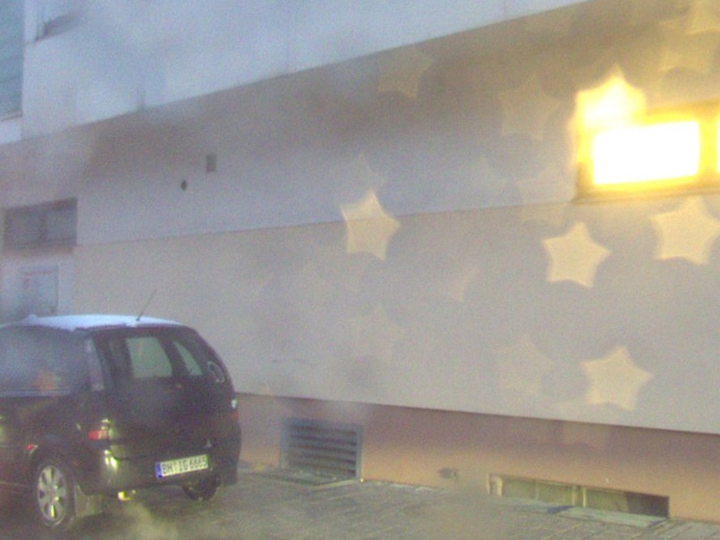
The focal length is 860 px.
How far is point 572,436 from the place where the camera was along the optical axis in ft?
24.3

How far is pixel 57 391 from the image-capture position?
21.3ft

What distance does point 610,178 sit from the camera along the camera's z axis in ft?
24.1

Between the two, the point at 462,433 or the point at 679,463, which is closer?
the point at 679,463

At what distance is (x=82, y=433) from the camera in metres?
6.38

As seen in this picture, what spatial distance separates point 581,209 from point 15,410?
493 centimetres

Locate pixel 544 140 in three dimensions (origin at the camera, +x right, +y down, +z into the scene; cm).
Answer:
(162, -110, 771)

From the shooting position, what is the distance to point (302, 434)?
9.24 metres

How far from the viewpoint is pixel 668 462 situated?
686cm

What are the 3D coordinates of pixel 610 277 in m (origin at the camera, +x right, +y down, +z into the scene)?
(2.07, 0.07, 7.24)

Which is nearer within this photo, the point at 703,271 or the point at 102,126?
the point at 703,271

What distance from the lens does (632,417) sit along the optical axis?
7058mm

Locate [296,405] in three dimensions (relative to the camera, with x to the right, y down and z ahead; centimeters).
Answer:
(-70, 146, 936)

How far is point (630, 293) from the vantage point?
23.3ft

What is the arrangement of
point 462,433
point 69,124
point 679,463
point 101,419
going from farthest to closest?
point 69,124
point 462,433
point 679,463
point 101,419

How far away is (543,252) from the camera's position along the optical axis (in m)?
7.62

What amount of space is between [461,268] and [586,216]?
4.23 feet

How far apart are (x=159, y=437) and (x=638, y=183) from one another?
4.35 metres

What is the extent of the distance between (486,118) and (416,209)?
107 cm

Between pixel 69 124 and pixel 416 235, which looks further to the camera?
pixel 69 124

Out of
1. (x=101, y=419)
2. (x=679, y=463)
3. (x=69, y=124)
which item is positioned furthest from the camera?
(x=69, y=124)

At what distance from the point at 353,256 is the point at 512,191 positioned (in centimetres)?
186

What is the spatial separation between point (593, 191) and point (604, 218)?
254mm
